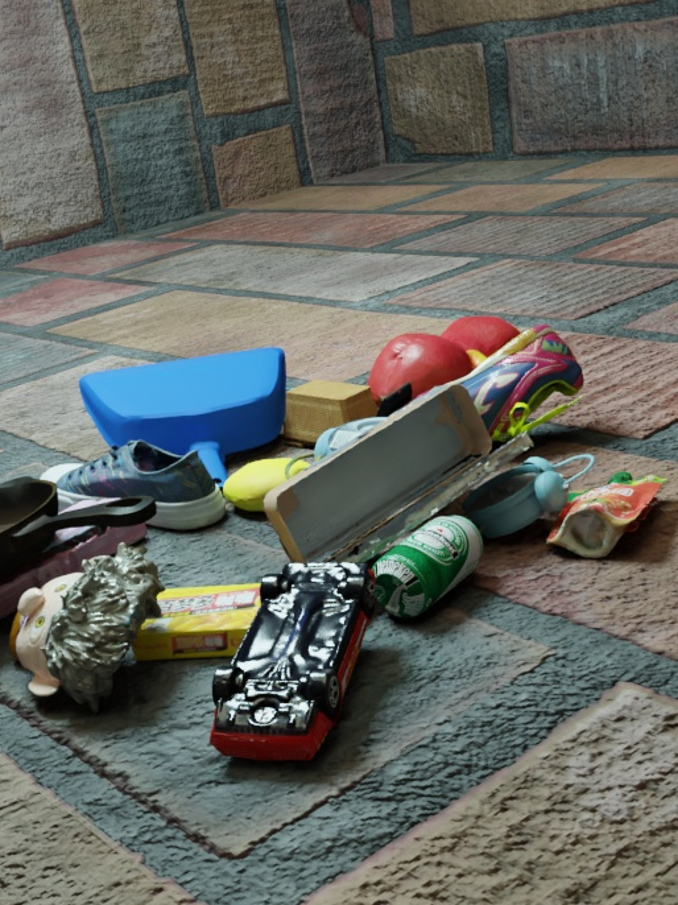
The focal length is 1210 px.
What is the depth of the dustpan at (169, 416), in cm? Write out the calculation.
Opposite edges: (84, 406), (285, 377)
Real size across the view: about 22.4 cm
Size in pixels = sqrt((285 - 84)^2 + (406 - 377)^2) = 203 px
Depth = focal length * real size / size in pixels = 1210 * 22.4 / 203 = 133.5 cm
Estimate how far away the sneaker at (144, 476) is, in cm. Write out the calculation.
Opposite edges: (40, 476), (226, 511)
Real size across the view: about 19.3 cm
Size in pixels = sqrt((226 - 40)^2 + (511 - 476)^2) = 189 px
Depth = focal length * real size / size in pixels = 1210 * 19.3 / 189 = 123.6 cm
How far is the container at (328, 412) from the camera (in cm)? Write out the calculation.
Opposite edges: (282, 432), (370, 391)
Real size across the view: about 10.7 cm
Size in pixels = sqrt((370 - 282)^2 + (432 - 391)^2) = 97 px
Depth = focal length * real size / size in pixels = 1210 * 10.7 / 97 = 133.5 cm
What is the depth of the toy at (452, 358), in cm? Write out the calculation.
Opposite edges: (369, 388), (513, 325)
Real size across the view: about 18.0 cm
Size in pixels = sqrt((513 - 369)^2 + (388 - 325)^2) = 157 px
Depth = focal length * real size / size in pixels = 1210 * 18.0 / 157 = 138.7 cm
